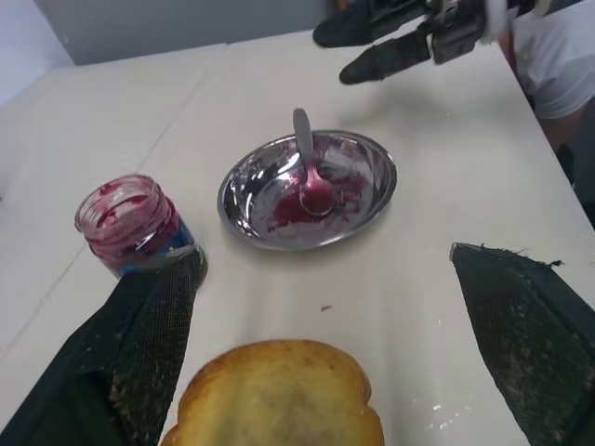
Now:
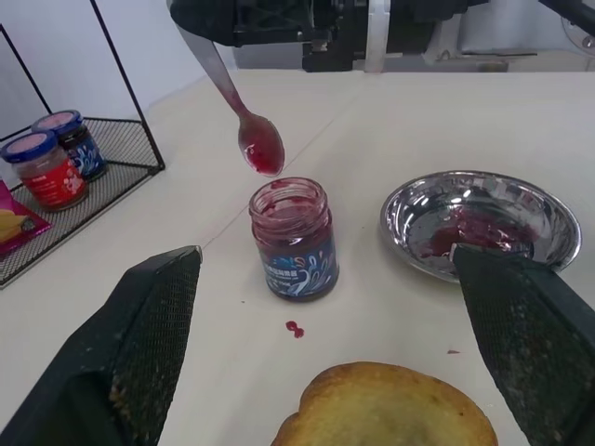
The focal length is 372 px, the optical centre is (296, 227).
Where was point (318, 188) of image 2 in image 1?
[149, 181]
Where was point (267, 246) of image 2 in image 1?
[110, 260]
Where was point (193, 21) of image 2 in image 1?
out of view
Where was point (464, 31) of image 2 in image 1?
out of view
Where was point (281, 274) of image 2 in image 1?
hidden
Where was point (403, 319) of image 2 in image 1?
[275, 290]
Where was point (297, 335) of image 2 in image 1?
hidden
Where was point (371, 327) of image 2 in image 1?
[246, 308]
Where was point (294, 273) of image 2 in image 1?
hidden
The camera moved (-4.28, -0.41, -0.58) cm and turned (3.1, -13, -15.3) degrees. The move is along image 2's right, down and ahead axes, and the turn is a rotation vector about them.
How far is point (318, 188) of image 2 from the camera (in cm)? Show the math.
Same point in image 1: (149, 181)
Lens distortion: small
Corrected for the turn = (149, 181) rotated by (-3.1, 13, 15.3) degrees = (253, 179)
Disparity in x = 253 - 318 = -65 px
Pixels from centre = 253 - 296 = -43 px
Depth = (focal length * move right - pixels from centre * move ahead) / disparity = (372 * (-4.28) - (-43) * (-0.58)) / (-65) = (-1592.16 - 24.94) / (-65) = -1617.1 / (-65) = 24.9 cm
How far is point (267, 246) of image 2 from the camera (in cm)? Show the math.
Same point in image 1: (110, 260)
Lens distortion: small
Corrected for the turn = (110, 260) rotated by (-3.1, 13, 15.3) degrees = (201, 241)
Disparity in x = 201 - 267 = -66 px
Pixels from centre = 201 - 296 = -95 px
Depth = (focal length * move right - pixels from centre * move ahead) / disparity = (372 * (-4.28) - (-95) * (-0.58)) / (-66) = (-1592.16 - 55.1) / (-66) = -1647.26 / (-66) = 25.0 cm
